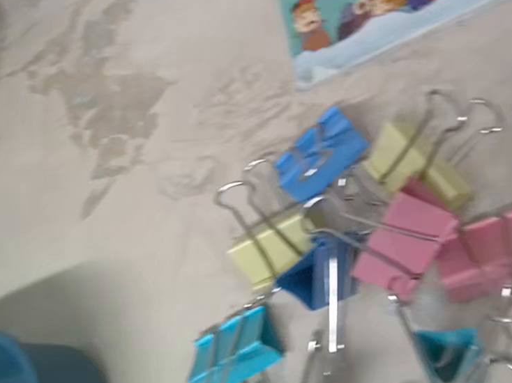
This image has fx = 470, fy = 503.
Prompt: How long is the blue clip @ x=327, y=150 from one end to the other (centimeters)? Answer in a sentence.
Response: From one end to the other, the blue clip @ x=327, y=150 is roughly 5.2 centimeters.

